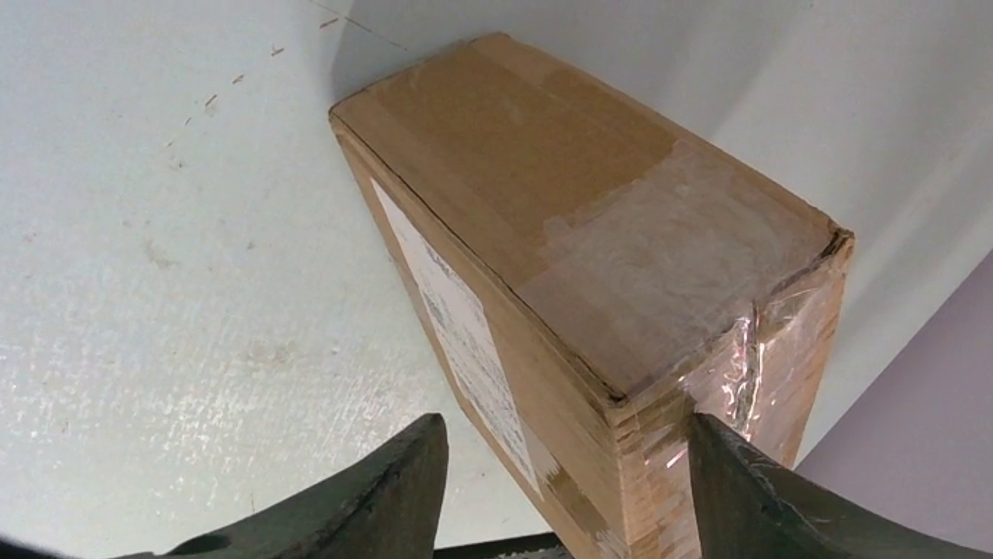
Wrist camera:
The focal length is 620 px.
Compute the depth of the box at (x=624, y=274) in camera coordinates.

It's roughly 5.7 inches from the lens.

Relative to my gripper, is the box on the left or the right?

From what I can see, right.

